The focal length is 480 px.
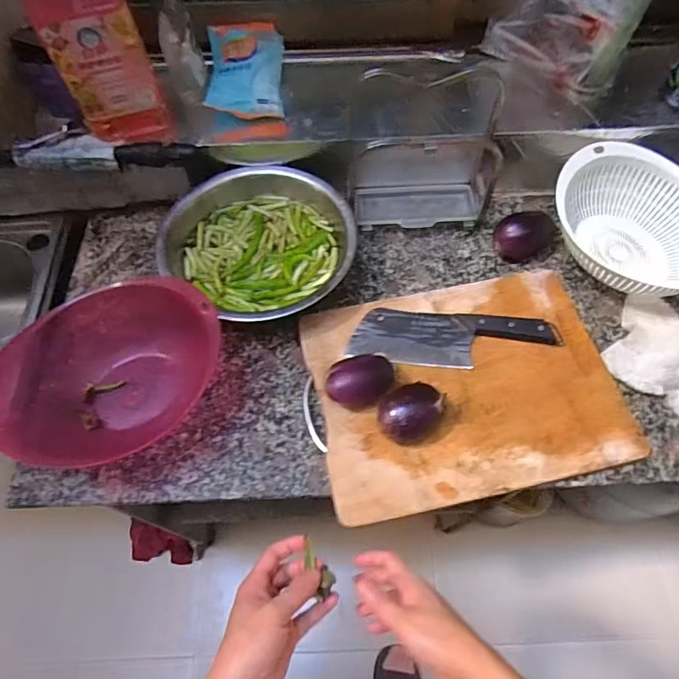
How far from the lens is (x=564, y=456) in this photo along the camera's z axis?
58.1cm

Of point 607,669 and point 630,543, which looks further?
point 630,543

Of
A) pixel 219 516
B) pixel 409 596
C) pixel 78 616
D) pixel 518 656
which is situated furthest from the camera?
pixel 78 616

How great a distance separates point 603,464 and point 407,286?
0.353 m

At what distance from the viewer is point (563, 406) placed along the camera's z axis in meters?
0.613

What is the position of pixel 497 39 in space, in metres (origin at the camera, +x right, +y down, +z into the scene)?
(0.249, -0.472, 0.748)

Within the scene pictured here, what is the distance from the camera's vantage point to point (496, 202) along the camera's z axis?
31.56 inches

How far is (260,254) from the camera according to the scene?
0.705 meters

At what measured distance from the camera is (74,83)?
619 millimetres

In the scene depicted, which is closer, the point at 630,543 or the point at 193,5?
the point at 193,5

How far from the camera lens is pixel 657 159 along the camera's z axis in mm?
715

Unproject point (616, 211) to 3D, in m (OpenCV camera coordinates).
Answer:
(0.456, -0.210, 0.784)

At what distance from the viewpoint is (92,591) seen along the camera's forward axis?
1.397 meters

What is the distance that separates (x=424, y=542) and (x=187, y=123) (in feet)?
3.602

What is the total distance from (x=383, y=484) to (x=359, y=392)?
0.374 feet

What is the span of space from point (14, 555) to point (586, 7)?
166.3cm

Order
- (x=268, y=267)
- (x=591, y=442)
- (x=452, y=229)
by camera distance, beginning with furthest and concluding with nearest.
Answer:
(x=452, y=229)
(x=268, y=267)
(x=591, y=442)

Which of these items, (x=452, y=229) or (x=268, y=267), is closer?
(x=268, y=267)

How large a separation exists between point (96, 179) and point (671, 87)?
0.907 metres

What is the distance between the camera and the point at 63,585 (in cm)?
134.9

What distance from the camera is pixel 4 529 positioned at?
1.231m

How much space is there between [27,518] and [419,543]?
1.041 meters

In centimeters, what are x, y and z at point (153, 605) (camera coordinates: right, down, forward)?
(-57.9, 82.7, 148.0)
